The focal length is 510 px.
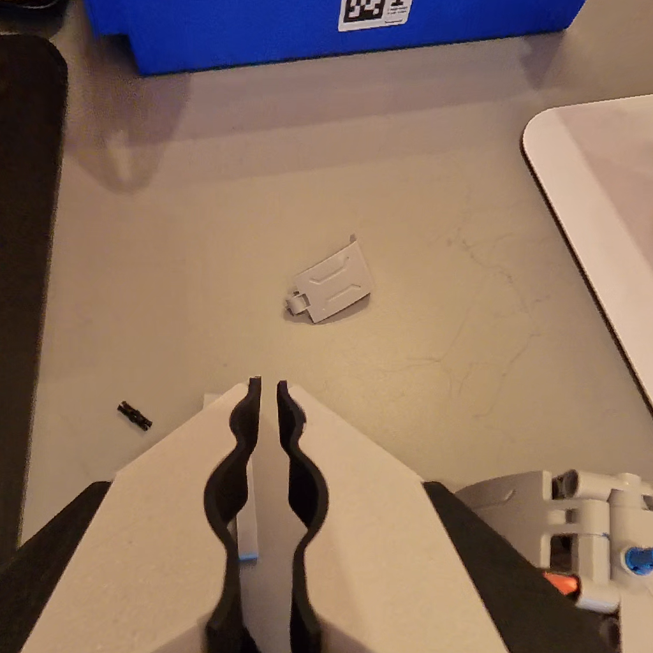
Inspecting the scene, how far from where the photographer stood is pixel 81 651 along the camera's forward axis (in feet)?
0.180

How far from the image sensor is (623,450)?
0.233 meters

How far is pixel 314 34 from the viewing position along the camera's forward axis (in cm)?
33.2

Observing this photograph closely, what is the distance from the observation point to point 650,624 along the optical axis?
0.342ft

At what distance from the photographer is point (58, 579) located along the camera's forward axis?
0.065 m

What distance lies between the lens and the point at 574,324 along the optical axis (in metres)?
0.267

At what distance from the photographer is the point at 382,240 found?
0.281 meters

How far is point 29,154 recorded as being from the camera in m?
0.261
